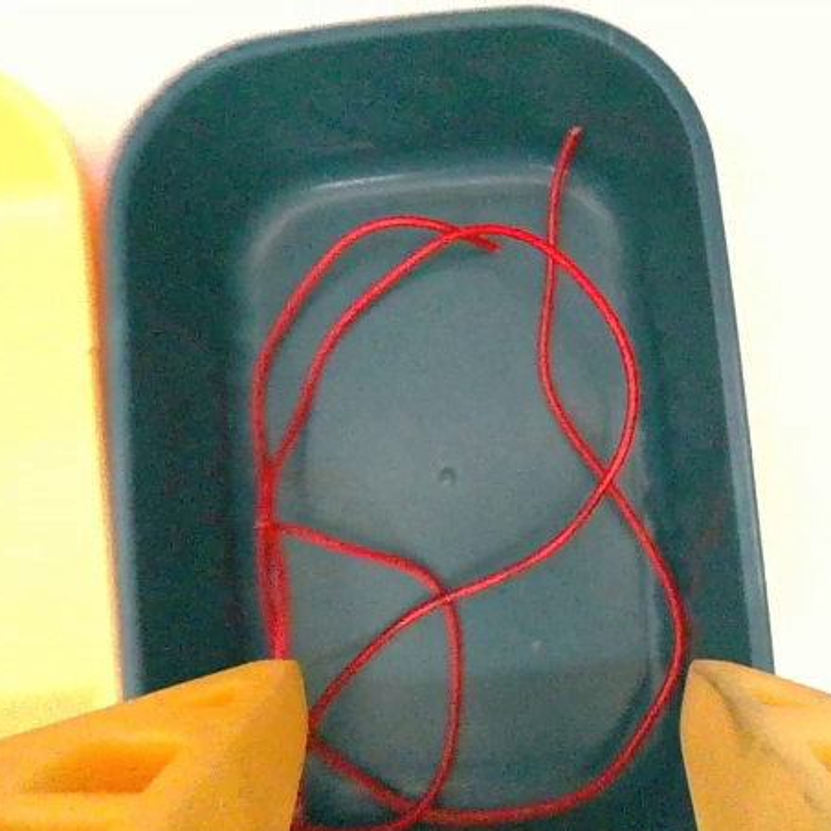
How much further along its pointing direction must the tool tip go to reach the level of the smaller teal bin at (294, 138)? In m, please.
Approx. 0.176 m.

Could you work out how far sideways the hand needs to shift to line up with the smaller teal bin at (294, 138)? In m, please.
That's 0.063 m to the left.

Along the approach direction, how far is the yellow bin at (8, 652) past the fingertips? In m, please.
0.117 m forward.

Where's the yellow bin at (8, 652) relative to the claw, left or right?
Left for the yellow bin at (8, 652).

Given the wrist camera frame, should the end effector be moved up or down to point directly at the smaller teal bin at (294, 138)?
Up, in the image.

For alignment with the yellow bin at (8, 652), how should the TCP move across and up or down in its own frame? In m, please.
The gripper should go 0.167 m to the left and 0.105 m down.

